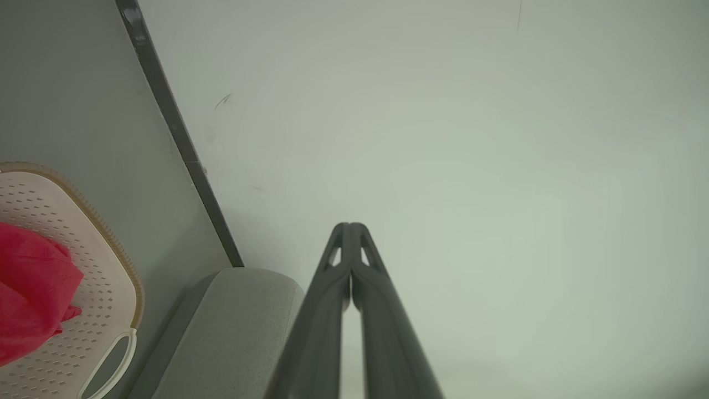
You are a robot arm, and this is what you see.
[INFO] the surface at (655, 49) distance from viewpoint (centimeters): 61.3
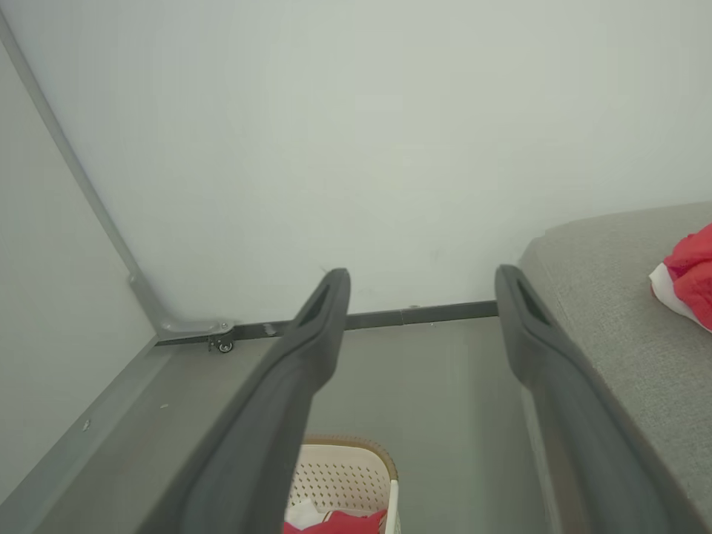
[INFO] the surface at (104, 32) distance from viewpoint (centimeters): 75.7
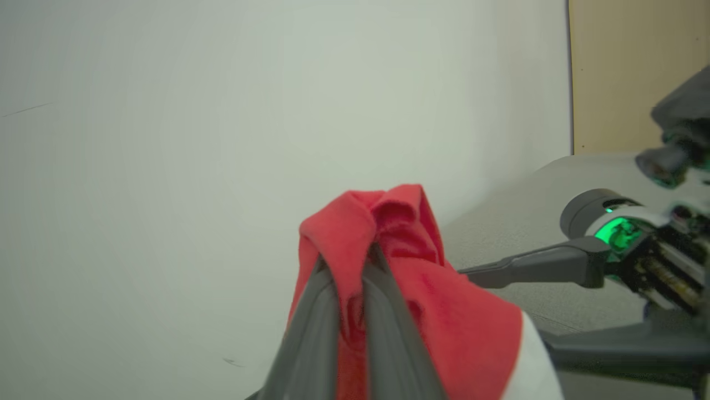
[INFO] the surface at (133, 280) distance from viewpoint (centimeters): 59.6
